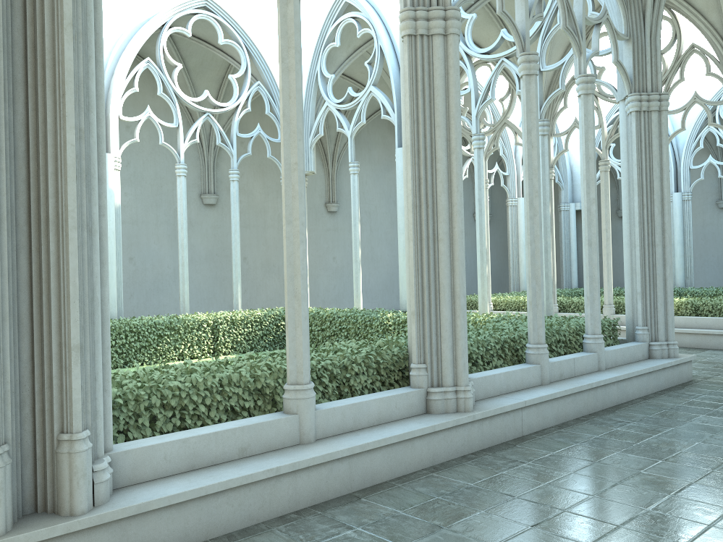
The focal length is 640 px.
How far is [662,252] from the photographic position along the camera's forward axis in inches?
354

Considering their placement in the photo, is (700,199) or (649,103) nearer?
(649,103)

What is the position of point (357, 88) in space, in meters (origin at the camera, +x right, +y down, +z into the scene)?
(-0.12, -5.81, 20.44)

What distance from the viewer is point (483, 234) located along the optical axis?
37.2 ft

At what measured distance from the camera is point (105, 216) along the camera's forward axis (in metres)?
3.96

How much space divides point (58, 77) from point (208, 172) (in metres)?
15.2

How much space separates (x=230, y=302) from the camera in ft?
62.2

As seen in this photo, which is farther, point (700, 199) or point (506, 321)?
point (700, 199)

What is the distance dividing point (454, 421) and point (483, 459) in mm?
411

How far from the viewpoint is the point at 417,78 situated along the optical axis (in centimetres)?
590

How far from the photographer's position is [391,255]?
23545 millimetres

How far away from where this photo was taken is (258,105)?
64.9 ft

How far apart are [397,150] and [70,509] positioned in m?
9.90

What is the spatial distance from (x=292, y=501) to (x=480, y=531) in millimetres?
1299

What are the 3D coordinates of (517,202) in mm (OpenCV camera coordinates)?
(5224, -2298, 21457)

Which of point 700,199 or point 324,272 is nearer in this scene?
point 324,272

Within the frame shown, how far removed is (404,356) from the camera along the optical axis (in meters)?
6.28

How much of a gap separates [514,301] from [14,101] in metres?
14.6

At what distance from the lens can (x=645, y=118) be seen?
901cm

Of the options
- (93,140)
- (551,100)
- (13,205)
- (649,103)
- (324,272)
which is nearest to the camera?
(13,205)

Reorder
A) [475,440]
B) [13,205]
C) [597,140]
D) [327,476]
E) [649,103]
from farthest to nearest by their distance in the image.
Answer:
[597,140] > [649,103] > [475,440] > [327,476] > [13,205]

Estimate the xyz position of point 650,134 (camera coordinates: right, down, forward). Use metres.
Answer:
(4.05, -1.92, 9.01)

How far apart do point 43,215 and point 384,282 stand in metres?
19.9
